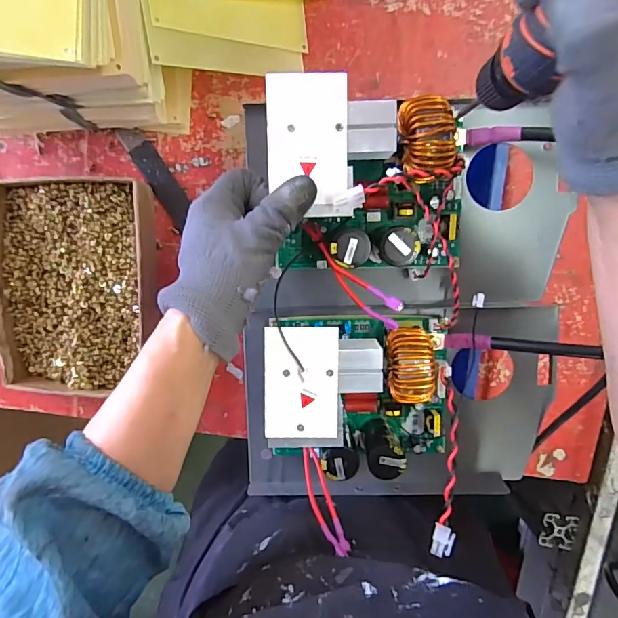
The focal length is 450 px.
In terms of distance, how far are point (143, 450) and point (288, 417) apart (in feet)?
0.347

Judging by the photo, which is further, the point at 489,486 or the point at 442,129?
the point at 489,486

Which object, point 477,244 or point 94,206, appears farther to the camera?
point 94,206

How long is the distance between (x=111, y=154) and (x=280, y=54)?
0.640 ft

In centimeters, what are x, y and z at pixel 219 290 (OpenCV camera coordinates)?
(-5.2, -1.1, 26.1)

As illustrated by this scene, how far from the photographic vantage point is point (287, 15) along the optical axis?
0.418 meters

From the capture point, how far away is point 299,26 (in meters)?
0.427

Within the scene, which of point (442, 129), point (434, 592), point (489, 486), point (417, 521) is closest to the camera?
point (434, 592)

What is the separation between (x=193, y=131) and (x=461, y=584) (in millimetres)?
437

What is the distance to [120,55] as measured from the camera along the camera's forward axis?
30.0 centimetres

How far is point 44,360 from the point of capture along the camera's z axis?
460 millimetres

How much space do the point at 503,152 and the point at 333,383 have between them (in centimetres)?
23.3

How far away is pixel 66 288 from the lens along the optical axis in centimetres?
44.2

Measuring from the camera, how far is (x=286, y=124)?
28.8 centimetres

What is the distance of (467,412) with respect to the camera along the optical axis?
39.8 centimetres

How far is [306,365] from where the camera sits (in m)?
0.313

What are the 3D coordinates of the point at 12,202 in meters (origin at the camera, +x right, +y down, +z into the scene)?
(-0.290, -0.104, 0.438)

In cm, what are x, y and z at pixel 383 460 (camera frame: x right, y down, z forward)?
(5.6, 11.5, 34.0)

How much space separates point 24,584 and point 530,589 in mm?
604

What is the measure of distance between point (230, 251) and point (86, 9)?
16.1cm

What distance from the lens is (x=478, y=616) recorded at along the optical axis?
0.210 meters

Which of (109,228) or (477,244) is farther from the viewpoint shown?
(109,228)

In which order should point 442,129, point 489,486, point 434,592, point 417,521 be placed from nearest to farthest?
point 434,592 → point 442,129 → point 417,521 → point 489,486
